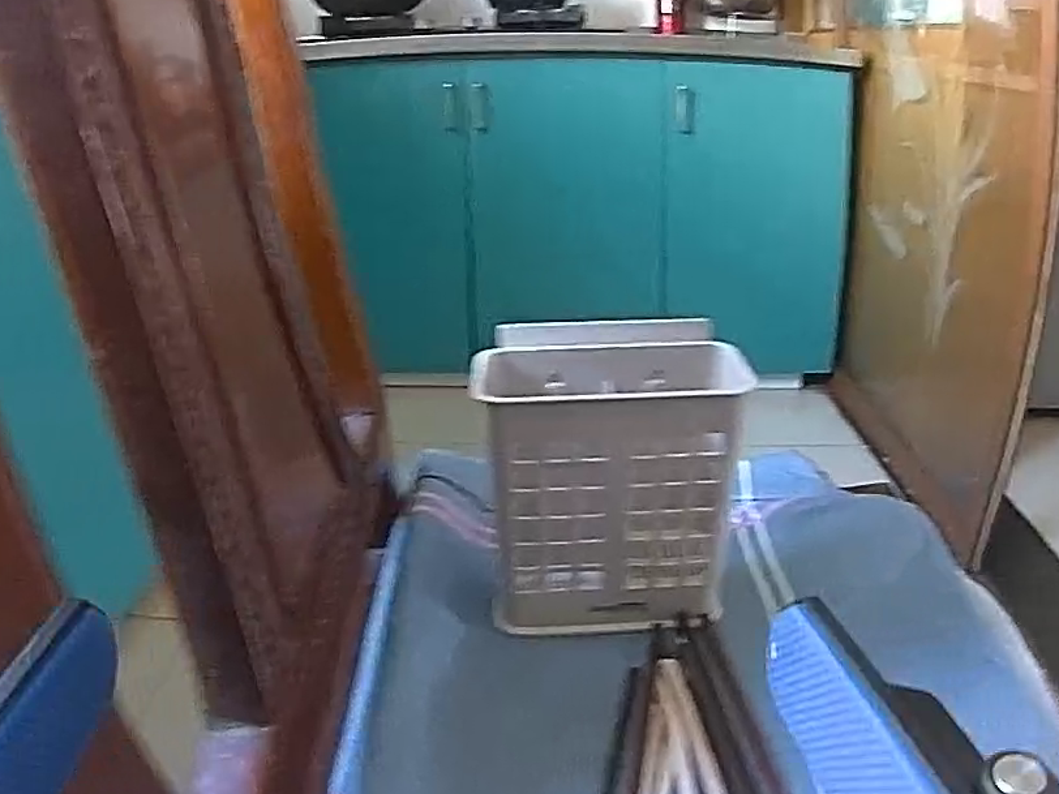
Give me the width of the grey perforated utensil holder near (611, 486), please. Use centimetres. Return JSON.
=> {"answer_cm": 13.0}
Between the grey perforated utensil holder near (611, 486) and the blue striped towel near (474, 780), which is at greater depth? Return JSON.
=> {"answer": "grey perforated utensil holder"}
